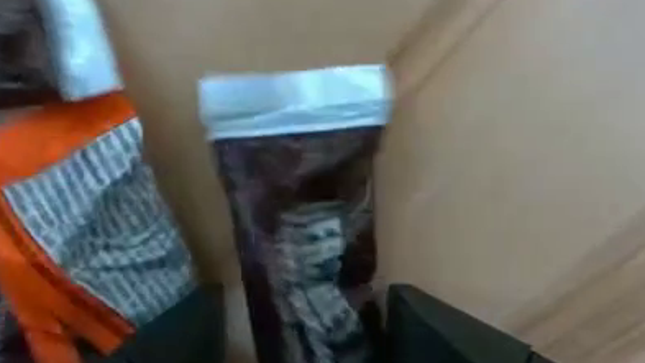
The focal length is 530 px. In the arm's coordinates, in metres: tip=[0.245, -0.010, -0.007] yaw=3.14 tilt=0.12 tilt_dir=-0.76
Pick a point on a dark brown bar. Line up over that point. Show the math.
Dark brown bar: pixel (302, 242)
Where the gripper would land: (308, 306)
Error right in the picture ≈ -0.001 m
Error up in the picture ≈ 0.017 m
Picture right, in the arm's axes = (cos(yaw), sin(yaw)) = (cos(3.14), sin(3.14)) = (-1.000, 0.002)
Picture up, in the arm's axes = (-sin(yaw), cos(yaw)) = (-0.002, -1.000)
Move = error right × picture right + error up × picture up = -0.001 × (-1.000, 0.002) + 0.017 × (-0.002, -1.000) = (0.001, -0.017) m
Target = tip + move = (0.245, -0.010) + (0.001, -0.017) = (0.246, -0.027) m
Length of the move = √(0.001² + (-0.017)²) = 0.017 m
Lined up before the move (within 0.02 m)? 0.017 < 0.02, so yes
